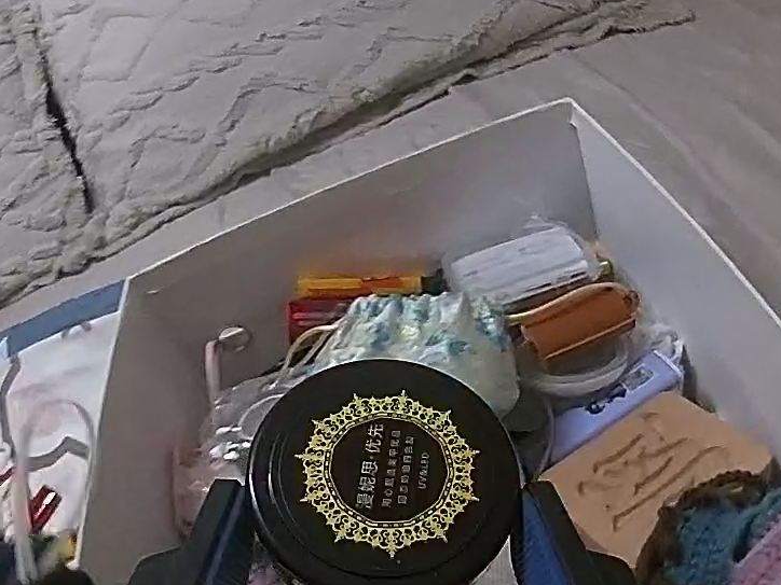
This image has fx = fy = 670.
Someone wants to drag the red carton at (313,316) to the floral drawstring pouch. Do they drag it right or left in the picture?
A: left
B: right
B

If the gripper fingers can only open to 3 centimeters, is the black round jar narrow enough to fit between them?
A: No
B: Yes
A

The floral drawstring pouch stays where it is. Does the black round jar need to move up or down in the image to get there?
A: down
B: up
B

